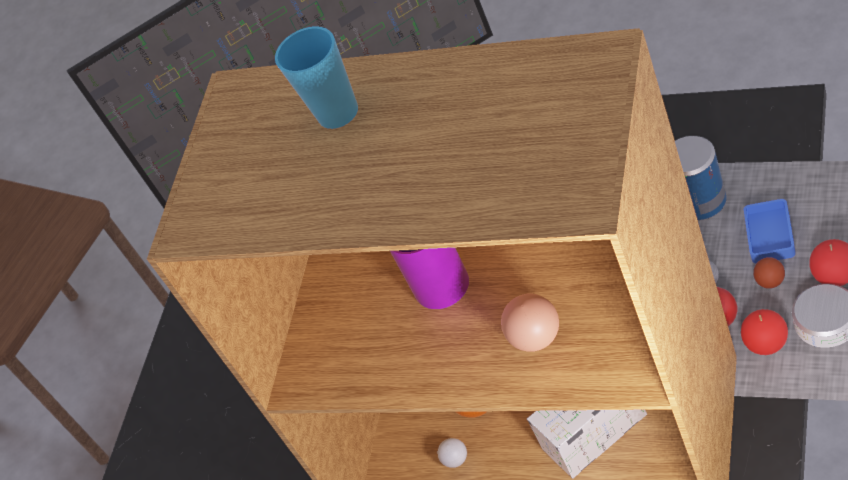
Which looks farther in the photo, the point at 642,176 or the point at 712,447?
the point at 712,447

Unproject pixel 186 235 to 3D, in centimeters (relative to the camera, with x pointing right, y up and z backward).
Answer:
(-25.2, 0.5, -158.8)

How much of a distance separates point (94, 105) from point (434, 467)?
0.694 metres

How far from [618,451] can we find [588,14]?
6.853 ft

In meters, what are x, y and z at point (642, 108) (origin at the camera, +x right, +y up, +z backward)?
(0.225, 0.135, -1.541)

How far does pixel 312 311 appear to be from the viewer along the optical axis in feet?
6.179

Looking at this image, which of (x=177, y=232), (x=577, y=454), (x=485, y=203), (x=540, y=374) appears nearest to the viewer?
(x=485, y=203)

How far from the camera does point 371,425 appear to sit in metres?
2.110

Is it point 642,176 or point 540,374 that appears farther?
point 540,374

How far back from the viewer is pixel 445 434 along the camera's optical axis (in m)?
2.083

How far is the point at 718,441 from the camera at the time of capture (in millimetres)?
1857

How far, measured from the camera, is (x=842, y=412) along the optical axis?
2946 millimetres

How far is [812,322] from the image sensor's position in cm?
197.4

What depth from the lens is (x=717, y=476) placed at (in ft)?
6.031

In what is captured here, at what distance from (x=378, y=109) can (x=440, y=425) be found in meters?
0.630

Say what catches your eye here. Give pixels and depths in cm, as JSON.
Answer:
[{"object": "can", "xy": [822, 315], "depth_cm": 197.6}, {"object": "cup", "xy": [318, 75], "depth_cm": 154.7}]

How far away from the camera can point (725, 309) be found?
6.616ft

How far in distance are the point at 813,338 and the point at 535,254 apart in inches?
16.53
